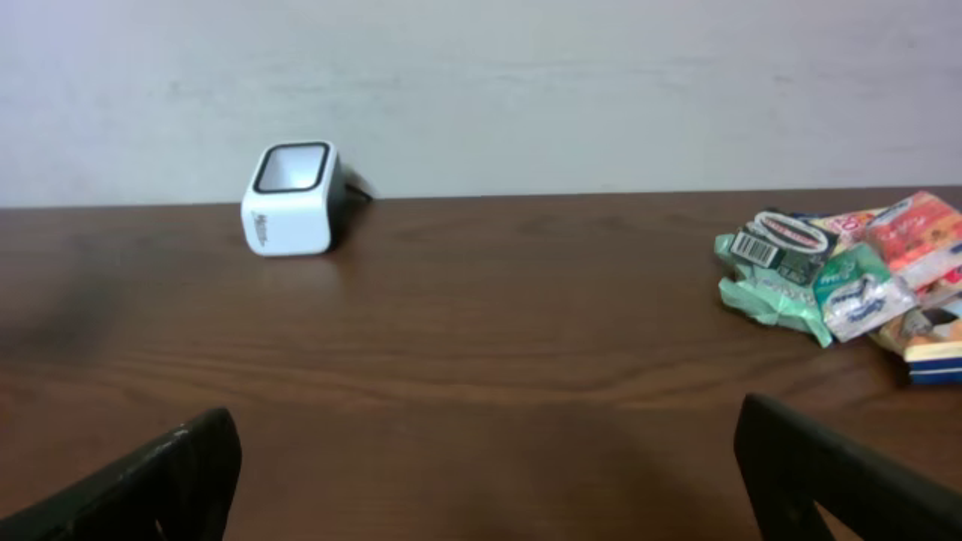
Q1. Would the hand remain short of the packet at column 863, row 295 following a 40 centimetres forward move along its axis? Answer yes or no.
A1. No.

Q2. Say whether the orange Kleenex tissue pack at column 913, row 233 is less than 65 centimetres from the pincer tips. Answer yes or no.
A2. Yes.

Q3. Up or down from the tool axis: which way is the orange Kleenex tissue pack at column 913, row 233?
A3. Down.

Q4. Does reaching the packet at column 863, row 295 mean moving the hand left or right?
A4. Right.

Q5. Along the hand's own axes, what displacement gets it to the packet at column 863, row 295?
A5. Right 27.5 centimetres, down 9.0 centimetres, forward 23.6 centimetres.

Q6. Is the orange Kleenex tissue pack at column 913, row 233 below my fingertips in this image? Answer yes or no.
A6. No.

